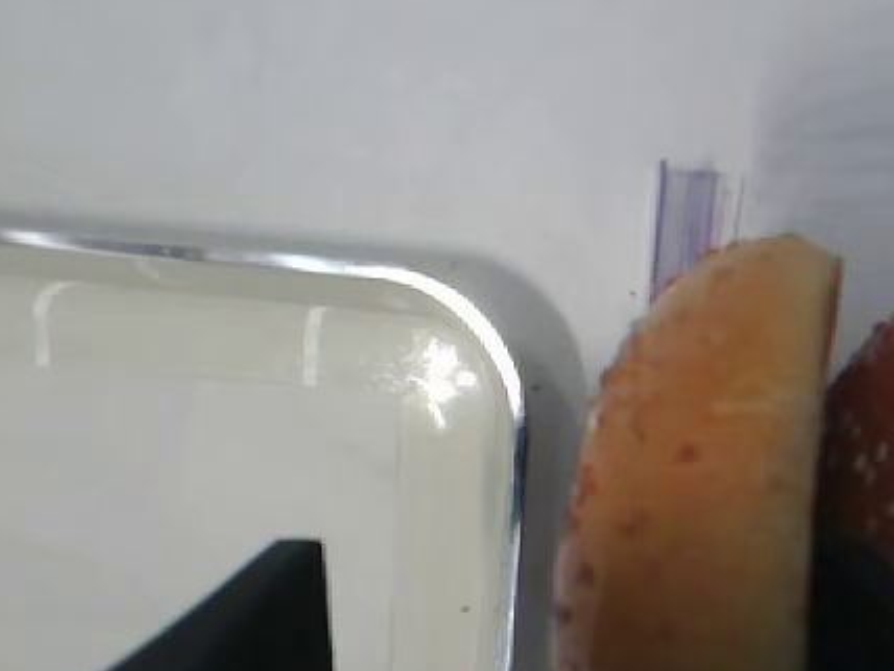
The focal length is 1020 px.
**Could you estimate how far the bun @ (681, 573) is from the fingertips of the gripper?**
2.6 cm.

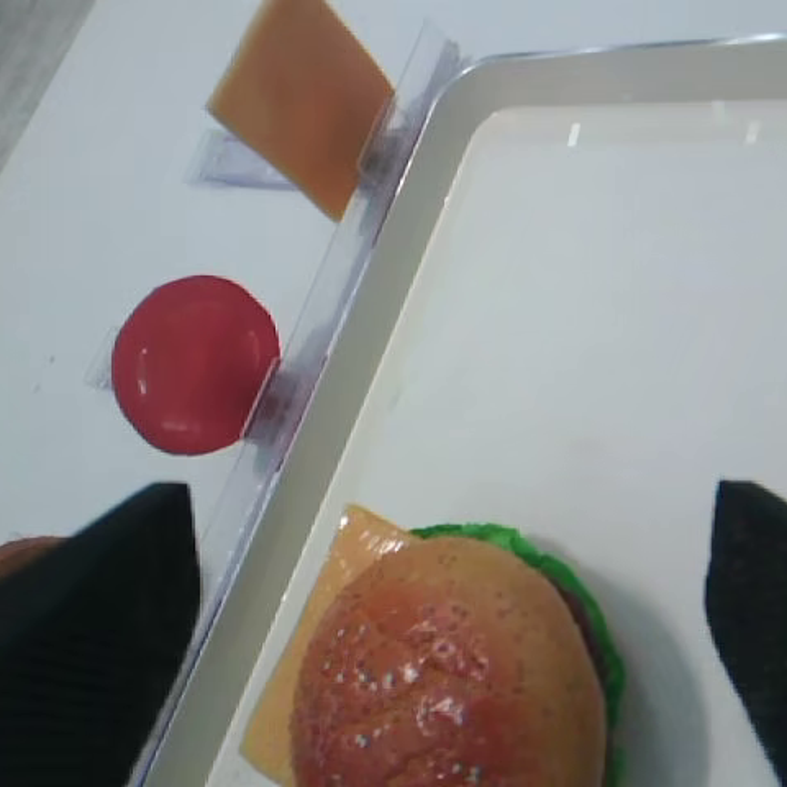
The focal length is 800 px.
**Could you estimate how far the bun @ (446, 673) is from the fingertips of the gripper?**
8.9 cm.

